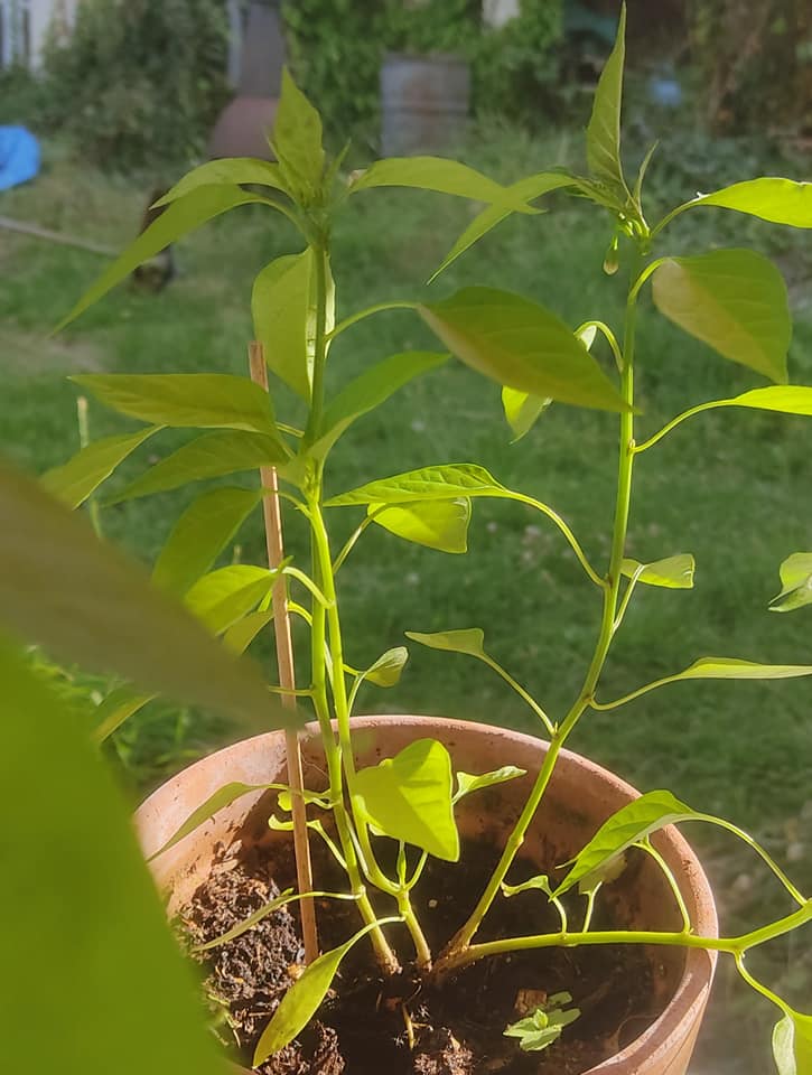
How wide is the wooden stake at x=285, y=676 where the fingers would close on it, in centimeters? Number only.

0.7

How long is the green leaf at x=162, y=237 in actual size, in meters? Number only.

0.089

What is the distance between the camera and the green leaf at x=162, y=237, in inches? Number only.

25.3

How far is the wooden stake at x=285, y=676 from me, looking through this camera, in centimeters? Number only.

82.6

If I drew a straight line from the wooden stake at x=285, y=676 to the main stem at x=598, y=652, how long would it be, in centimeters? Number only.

15.7

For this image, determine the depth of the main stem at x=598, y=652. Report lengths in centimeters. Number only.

78.0

